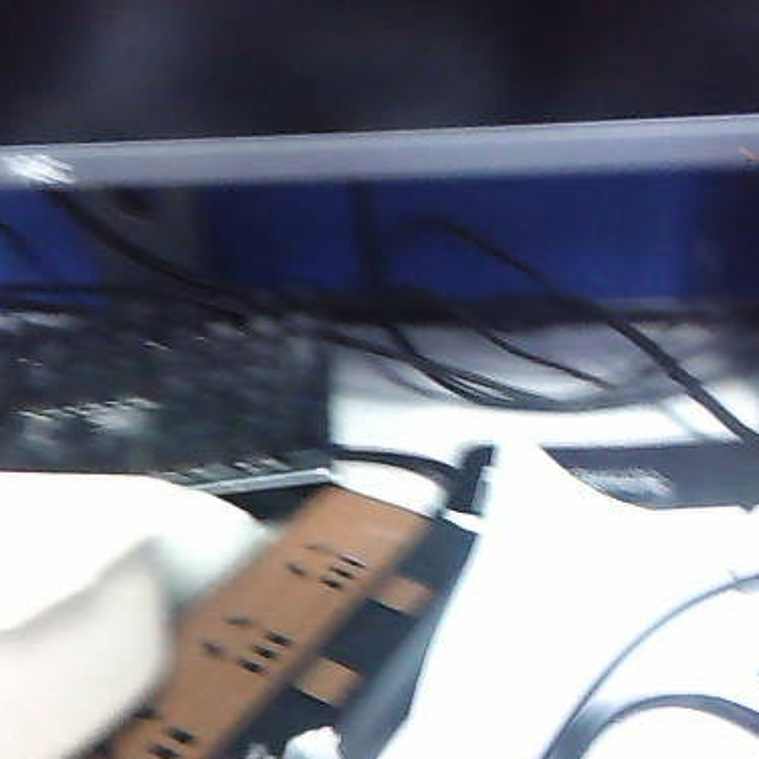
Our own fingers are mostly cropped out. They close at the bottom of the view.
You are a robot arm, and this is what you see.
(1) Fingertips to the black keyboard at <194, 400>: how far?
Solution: 0.314 m
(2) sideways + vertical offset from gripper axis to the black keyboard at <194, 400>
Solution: left 0.070 m, down 0.129 m
